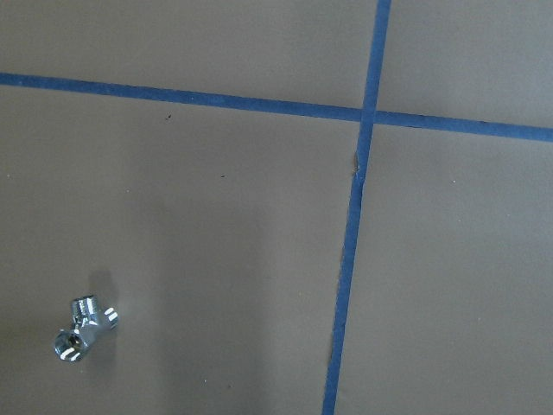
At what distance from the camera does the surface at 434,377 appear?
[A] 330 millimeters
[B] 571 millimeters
A
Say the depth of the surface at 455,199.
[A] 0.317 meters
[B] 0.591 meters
A
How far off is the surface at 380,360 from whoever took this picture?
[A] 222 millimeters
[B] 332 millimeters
B
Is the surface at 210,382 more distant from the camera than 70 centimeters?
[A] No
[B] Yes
A
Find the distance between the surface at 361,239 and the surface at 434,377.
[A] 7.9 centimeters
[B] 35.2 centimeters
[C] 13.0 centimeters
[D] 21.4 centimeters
C
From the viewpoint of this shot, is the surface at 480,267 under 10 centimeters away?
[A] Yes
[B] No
B
